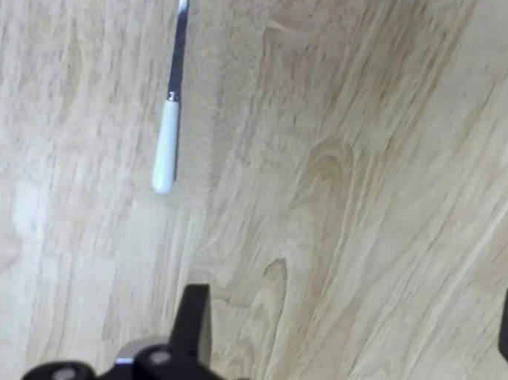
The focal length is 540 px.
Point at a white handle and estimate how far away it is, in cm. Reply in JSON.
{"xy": [164, 162], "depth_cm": 33.9}
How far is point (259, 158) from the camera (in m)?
0.349
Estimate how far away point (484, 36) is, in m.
0.317
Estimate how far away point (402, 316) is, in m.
0.425
